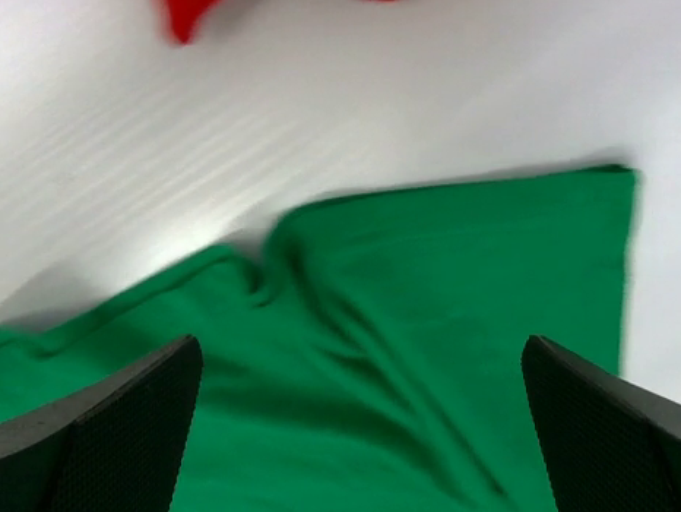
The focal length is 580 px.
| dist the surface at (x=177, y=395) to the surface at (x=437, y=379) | 14cm |
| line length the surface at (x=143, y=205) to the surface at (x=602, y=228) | 17cm |
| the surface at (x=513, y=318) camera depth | 24cm |
